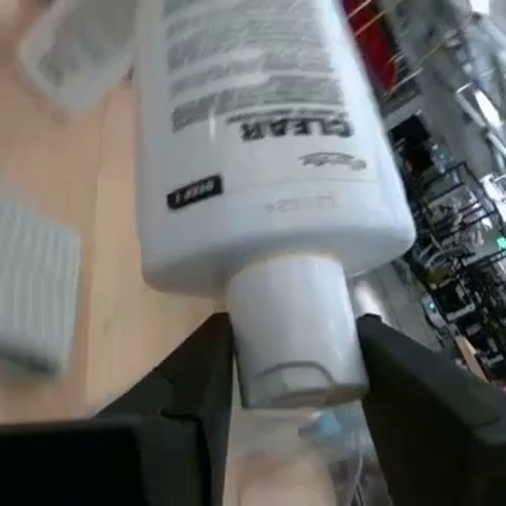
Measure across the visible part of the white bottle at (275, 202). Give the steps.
Real span ~ 5.9 cm
Opposite edges: (138, 205), (405, 200)
Apparent span = sqrt((405 - 138)**2 + (205 - 200)**2) = 267 px
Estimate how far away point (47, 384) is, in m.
0.25
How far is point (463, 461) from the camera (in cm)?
6.2
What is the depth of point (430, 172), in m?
4.87
